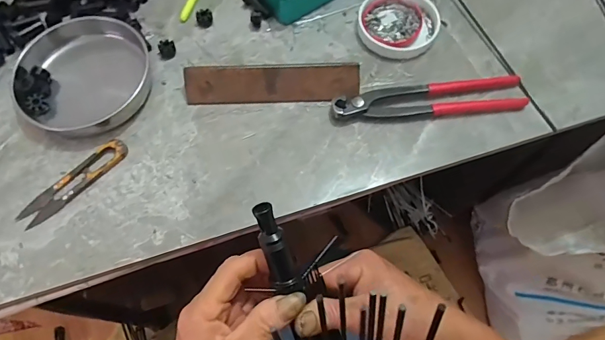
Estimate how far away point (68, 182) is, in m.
0.373
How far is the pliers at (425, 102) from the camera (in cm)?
40.4
